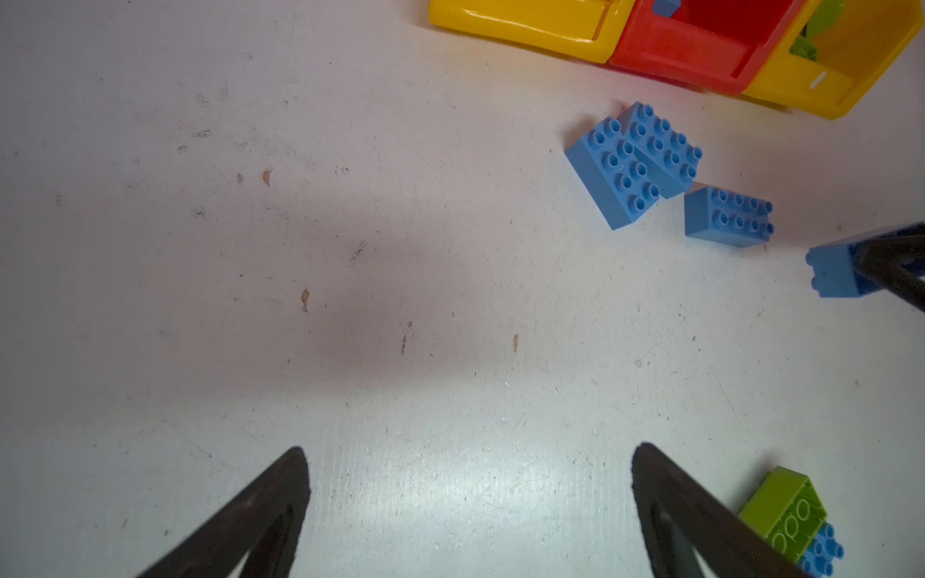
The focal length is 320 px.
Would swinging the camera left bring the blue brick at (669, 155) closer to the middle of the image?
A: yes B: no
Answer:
B
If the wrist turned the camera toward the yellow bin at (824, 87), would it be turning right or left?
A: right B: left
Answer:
A
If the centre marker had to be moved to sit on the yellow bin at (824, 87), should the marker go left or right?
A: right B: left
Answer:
A
